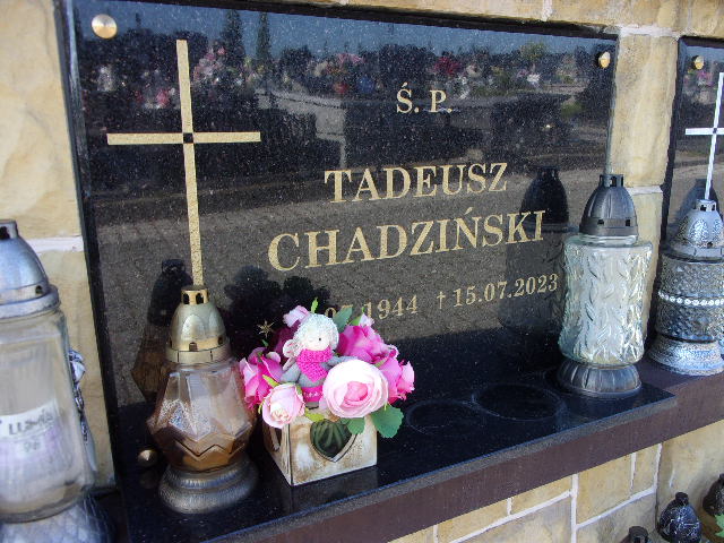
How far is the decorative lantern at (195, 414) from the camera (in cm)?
64.8
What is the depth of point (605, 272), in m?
0.844
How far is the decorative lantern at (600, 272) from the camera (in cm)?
90.8
